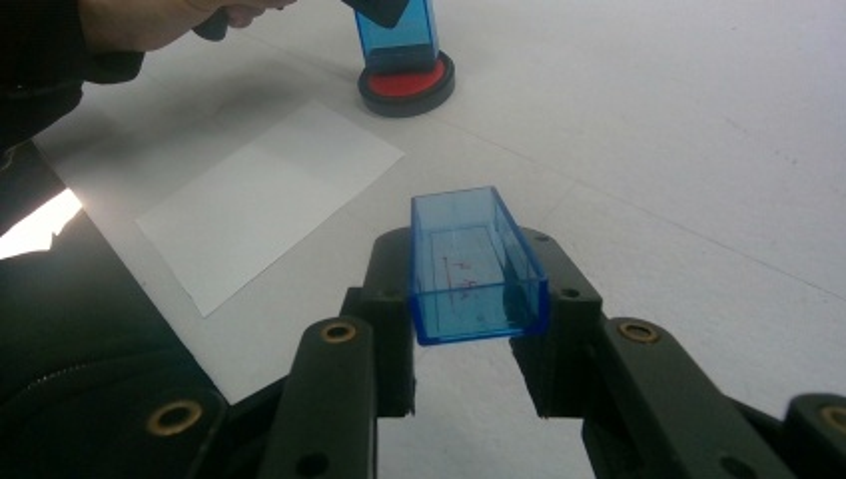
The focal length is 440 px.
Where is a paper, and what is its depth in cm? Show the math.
Pixel: (242, 214)
Edge pixels: (169, 269), (365, 130)
Apparent span = sqrt((365 - 169)**2 + (269 - 130)**2) = 240 px
Actual span ~ 14.7 cm
Distance = focal length * actual span / apparent span = 440 * 14.7 / 240 = 26.9 cm
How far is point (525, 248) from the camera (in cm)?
8.7
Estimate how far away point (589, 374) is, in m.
0.074
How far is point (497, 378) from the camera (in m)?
0.182
